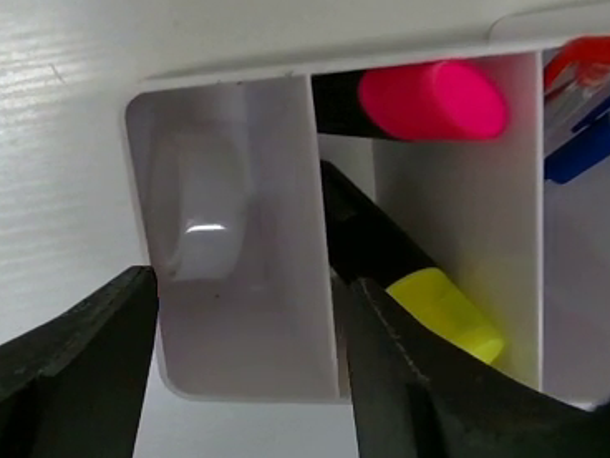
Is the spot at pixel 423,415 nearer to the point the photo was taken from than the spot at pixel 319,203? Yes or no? yes
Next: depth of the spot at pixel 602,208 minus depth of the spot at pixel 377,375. 4.0 inches
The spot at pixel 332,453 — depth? 11.8 inches
